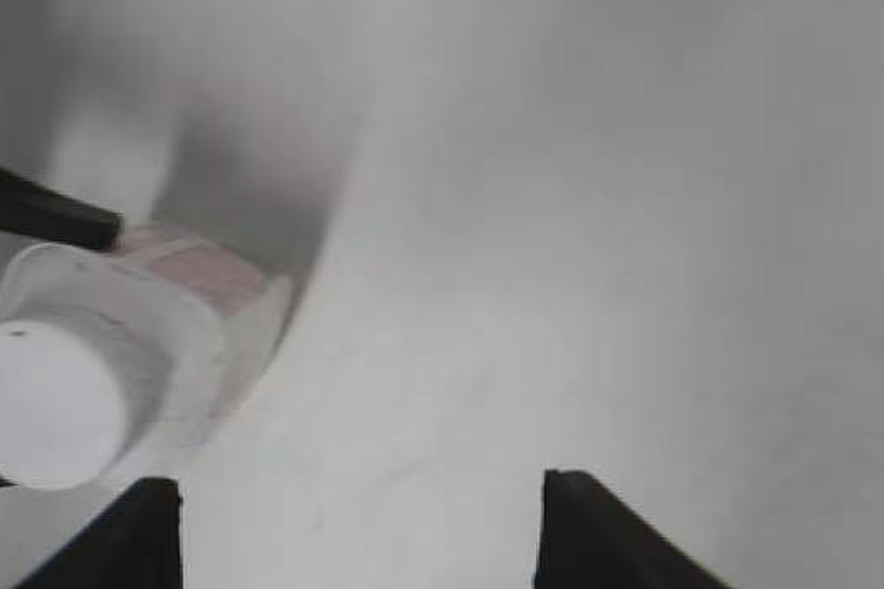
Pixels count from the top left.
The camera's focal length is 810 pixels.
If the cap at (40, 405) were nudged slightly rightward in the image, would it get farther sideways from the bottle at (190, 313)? no
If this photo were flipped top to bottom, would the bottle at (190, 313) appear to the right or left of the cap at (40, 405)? right
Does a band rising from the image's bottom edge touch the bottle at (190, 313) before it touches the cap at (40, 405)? no
